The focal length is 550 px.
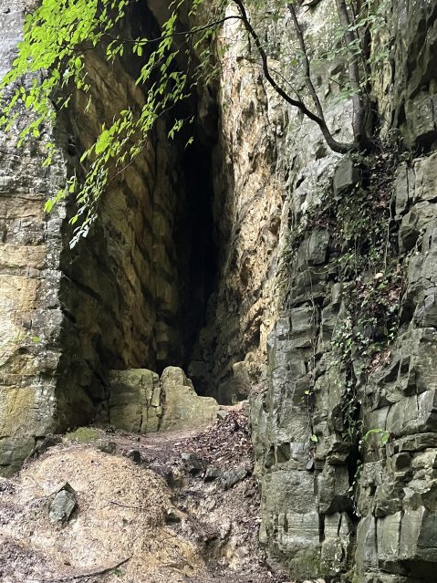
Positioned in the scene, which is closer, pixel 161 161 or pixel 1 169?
pixel 1 169

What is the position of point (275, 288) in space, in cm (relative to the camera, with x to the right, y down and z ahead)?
(104, -3, 1041)

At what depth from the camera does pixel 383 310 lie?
608cm

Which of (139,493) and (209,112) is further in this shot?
(209,112)

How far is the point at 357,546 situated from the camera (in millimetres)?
5139

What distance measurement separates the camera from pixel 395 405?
17.2ft

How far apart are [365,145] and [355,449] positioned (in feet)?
13.0

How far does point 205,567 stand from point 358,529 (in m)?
1.94

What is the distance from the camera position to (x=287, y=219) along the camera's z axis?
907cm

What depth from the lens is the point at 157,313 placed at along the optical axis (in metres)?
14.4

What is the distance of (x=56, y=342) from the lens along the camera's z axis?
8999mm

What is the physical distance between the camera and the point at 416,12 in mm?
6546

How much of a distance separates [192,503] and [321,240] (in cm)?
389

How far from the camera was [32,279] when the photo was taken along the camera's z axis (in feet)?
30.6

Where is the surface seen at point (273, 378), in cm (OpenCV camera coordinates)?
(68, 110, 695)

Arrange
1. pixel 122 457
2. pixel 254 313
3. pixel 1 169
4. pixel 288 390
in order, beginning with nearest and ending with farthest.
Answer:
1. pixel 288 390
2. pixel 122 457
3. pixel 1 169
4. pixel 254 313

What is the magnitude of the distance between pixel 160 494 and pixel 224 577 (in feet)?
5.34

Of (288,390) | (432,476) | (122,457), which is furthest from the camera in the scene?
(122,457)

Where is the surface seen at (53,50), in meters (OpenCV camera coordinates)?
(-1.81, -2.61, 6.20)

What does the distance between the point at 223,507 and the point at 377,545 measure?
2.71m

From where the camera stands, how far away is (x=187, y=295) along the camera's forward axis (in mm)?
16689

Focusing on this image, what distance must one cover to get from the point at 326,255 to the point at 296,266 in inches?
18.8

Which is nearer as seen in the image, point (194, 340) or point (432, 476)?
point (432, 476)
